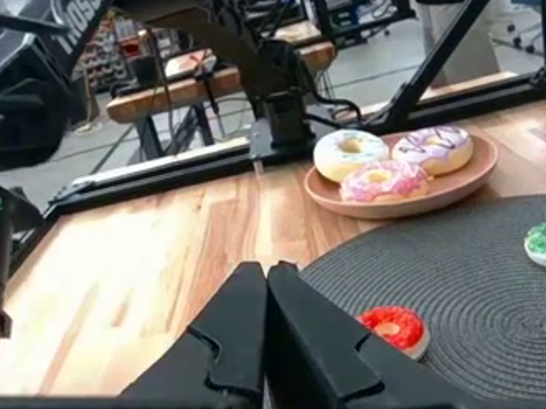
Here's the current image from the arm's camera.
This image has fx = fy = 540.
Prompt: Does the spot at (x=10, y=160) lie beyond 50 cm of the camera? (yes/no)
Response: no

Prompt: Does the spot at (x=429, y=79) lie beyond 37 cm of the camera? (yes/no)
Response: yes

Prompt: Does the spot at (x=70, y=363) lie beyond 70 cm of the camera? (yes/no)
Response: no

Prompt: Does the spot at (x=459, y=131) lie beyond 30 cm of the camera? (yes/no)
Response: yes

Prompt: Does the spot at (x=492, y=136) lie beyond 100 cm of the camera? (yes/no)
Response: no

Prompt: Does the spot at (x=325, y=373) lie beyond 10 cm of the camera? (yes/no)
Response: no

